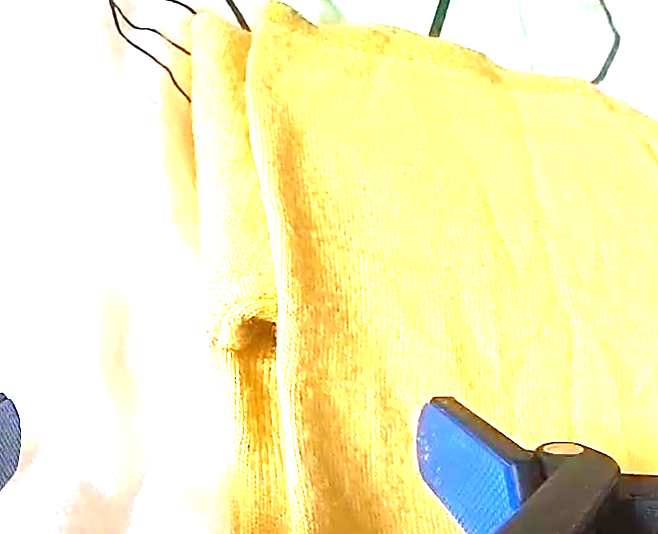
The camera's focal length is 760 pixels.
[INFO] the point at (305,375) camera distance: 18.0cm
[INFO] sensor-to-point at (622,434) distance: 20.9cm
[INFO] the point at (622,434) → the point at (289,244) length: 11.4cm
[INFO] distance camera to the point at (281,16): 28.7cm
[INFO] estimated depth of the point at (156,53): 26.0cm
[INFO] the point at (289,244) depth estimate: 19.9cm
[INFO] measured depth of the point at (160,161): 22.4cm
